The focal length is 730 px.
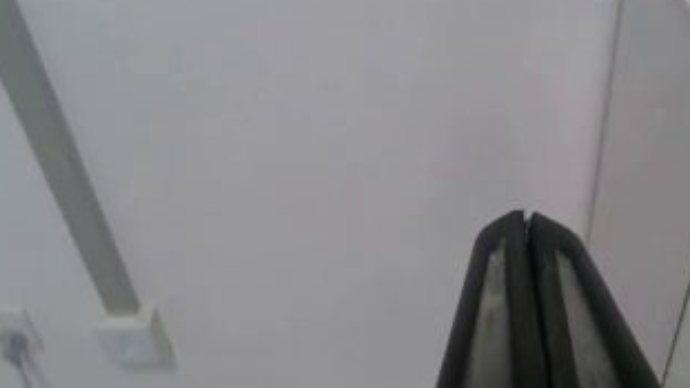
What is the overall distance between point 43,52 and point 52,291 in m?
0.351

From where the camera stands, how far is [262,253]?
0.976 meters

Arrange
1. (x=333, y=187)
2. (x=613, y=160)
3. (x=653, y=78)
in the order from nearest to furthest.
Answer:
(x=653, y=78)
(x=613, y=160)
(x=333, y=187)

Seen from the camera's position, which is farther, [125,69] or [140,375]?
[140,375]

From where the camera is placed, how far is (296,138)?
0.873 meters

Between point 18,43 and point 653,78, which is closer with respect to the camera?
point 653,78

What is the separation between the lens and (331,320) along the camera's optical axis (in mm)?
1038

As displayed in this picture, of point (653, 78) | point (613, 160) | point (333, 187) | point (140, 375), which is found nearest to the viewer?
point (653, 78)

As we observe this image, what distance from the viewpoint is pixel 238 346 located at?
1080 millimetres

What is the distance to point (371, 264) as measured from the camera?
3.187ft

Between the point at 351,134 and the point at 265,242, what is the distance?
0.656 ft

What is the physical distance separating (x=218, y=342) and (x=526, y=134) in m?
0.542

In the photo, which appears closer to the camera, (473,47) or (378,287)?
(473,47)

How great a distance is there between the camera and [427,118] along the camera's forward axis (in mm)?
843

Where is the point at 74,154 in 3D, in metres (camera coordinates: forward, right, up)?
(0.908, -0.306, 0.042)

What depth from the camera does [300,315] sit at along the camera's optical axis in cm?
103.6

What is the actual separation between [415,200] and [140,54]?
344mm

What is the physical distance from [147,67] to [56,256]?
0.312 meters

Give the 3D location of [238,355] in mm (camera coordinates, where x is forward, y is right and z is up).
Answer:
(1093, -154, -240)

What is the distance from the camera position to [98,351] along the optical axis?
1102mm

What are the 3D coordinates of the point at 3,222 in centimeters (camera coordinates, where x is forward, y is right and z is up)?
(98.0, -41.6, -4.0)

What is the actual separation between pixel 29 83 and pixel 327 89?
312mm

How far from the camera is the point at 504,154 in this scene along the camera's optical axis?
856 millimetres
